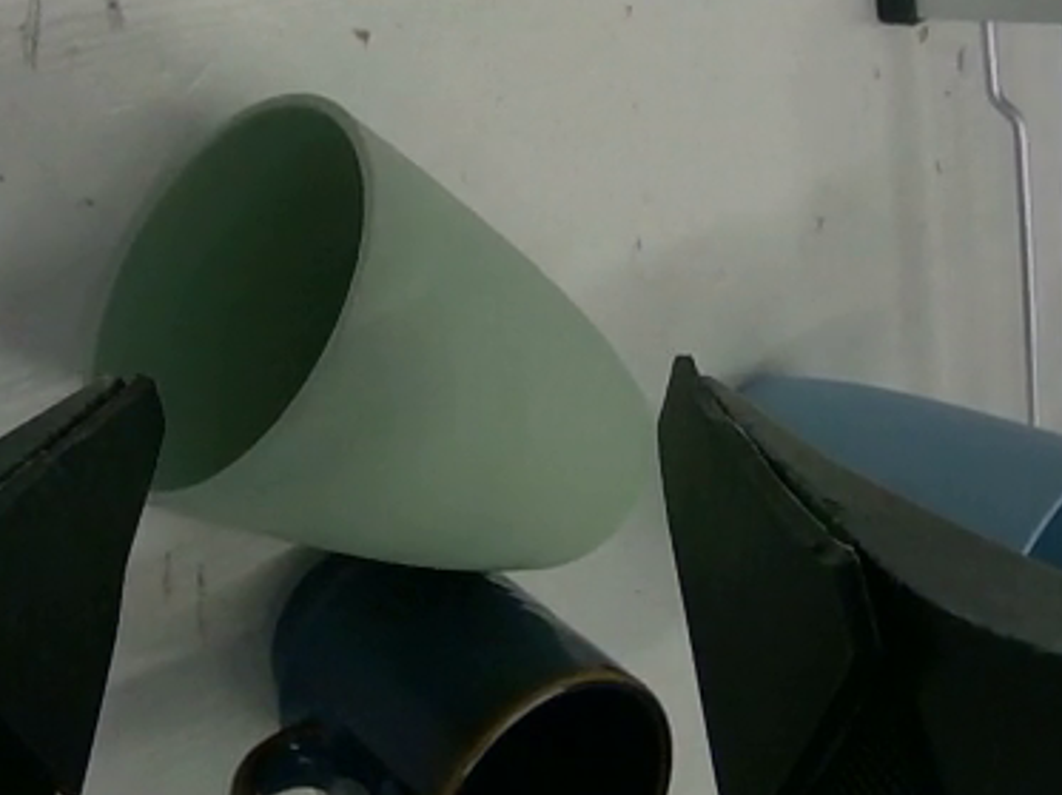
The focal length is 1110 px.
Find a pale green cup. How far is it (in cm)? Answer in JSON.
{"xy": [385, 391], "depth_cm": 17.6}
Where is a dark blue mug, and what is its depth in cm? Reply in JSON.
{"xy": [434, 753], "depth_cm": 20.6}
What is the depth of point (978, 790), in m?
0.068
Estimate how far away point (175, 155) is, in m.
0.229
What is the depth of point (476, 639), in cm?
22.6
